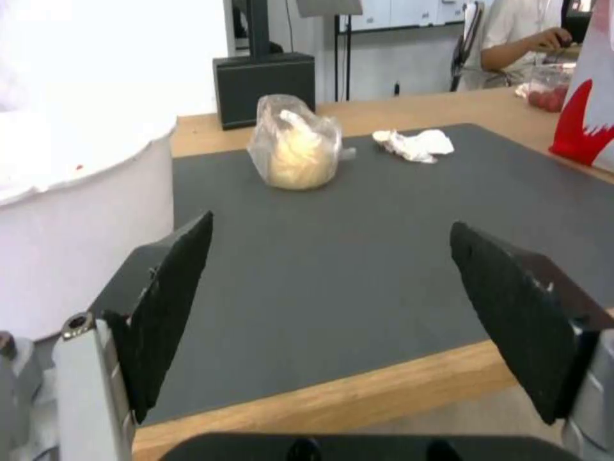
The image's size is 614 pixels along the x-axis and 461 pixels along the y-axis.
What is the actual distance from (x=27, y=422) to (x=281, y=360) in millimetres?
149

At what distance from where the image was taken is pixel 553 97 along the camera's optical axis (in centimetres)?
64.7

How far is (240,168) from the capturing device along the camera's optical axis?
458 millimetres

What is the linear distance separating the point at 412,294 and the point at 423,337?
0.038 meters

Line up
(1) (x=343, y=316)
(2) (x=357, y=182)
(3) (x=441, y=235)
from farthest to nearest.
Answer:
(2) (x=357, y=182) > (3) (x=441, y=235) > (1) (x=343, y=316)

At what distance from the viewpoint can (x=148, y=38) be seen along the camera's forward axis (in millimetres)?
682

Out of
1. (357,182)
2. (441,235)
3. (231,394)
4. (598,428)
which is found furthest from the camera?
(357,182)

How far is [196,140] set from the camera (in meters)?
0.593

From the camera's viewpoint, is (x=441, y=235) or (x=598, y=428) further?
(x=441, y=235)

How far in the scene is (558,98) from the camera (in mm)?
640

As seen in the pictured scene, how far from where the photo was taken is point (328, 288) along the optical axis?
26.0 centimetres

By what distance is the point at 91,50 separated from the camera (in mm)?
671

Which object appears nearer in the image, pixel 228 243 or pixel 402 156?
pixel 228 243

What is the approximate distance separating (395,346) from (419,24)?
3.389 metres

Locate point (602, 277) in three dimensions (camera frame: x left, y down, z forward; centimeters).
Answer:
(-24.5, 2.8, 25.5)

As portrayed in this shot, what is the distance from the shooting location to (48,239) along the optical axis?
19.4 cm

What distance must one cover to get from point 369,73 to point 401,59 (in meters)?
0.352

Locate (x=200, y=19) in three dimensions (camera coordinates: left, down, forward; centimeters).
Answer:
(23.3, -35.4, 68.8)

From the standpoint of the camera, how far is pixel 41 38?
2.126 ft

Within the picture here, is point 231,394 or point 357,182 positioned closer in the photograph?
point 231,394

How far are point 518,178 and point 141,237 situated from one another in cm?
43.4

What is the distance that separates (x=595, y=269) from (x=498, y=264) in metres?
0.251

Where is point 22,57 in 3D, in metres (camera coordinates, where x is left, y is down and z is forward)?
(0.597, -0.276, 0.653)
